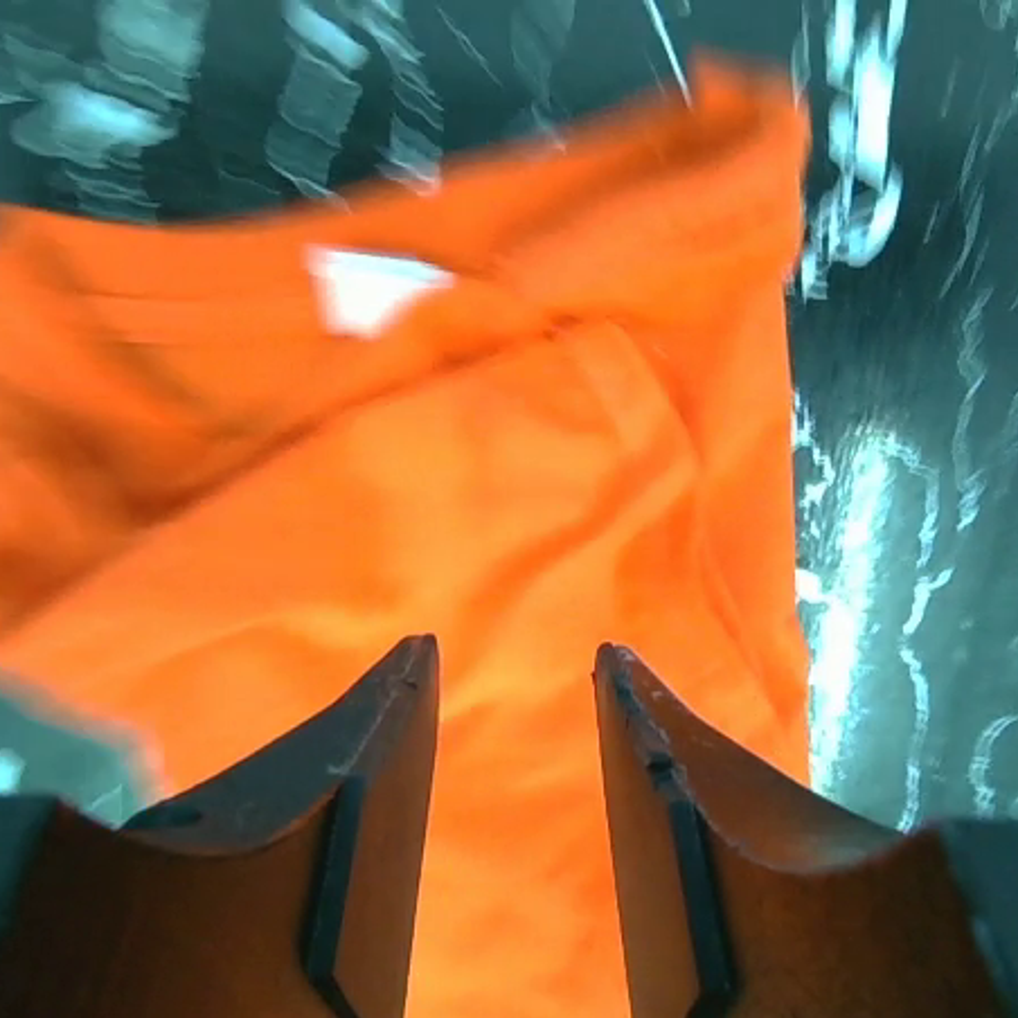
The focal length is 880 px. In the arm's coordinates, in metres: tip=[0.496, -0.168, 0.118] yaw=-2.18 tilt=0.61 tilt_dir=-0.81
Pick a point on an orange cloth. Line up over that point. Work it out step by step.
Orange cloth: at (221, 496)
Where the gripper would land: (469, 523)
Error right in the picture ≈ -0.067 m
Error up in the picture ≈ 0.008 m
Picture right, in the arm's axes = (cos(yaw), sin(yaw)) = (cos(-2.18), sin(-2.18)) = (-0.572, -0.820)
Picture up, in the arm's axes = (-sin(yaw), cos(yaw)) = (0.820, -0.572)
Move = error right × picture right + error up × picture up = -0.067 × (-0.572, -0.820) + 0.008 × (0.820, -0.572) = (0.045, 0.050) m
Target = tip + move = (0.496, -0.168) + (0.045, 0.050) = (0.541, -0.118) m
Length of the move = √(0.045² + 0.050²) = 0.067 m
Lined up already (within 0.02 m)? 0.067 ≥ 0.02, so no
